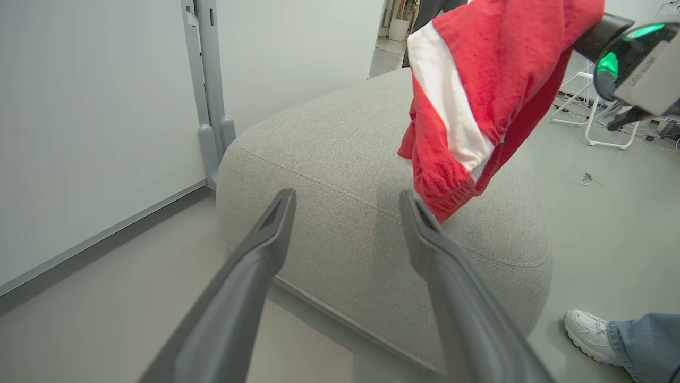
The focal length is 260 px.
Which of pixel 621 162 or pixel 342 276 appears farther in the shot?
pixel 621 162

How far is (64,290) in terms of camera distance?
49.6cm

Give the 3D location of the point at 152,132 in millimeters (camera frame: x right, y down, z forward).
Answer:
(-414, -111, 559)

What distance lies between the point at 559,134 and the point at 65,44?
105.36 inches

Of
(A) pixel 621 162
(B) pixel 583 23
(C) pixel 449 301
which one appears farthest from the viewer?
(A) pixel 621 162

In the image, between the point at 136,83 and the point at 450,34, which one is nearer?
the point at 450,34

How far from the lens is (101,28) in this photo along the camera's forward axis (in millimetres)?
411

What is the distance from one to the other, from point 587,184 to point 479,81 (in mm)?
1679

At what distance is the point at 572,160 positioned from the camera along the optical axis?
1558mm

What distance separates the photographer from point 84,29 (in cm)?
39.2

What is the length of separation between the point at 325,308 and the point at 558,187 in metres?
1.36

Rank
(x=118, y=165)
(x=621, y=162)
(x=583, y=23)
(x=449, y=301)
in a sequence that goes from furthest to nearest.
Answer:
(x=621, y=162), (x=118, y=165), (x=583, y=23), (x=449, y=301)

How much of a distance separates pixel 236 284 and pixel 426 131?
0.498ft

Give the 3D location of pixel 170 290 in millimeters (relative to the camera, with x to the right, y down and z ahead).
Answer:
(-363, 229, 540)

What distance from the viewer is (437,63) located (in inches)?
7.26

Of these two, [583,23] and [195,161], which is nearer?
[583,23]

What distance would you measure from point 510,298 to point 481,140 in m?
0.26

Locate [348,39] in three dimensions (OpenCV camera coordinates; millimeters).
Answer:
(36, -624, 1116)

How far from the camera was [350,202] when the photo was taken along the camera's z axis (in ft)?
1.19

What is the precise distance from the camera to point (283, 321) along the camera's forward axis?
0.53m

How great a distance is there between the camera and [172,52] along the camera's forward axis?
532 mm

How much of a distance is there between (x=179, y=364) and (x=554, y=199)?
4.837ft

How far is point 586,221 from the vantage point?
1031 mm
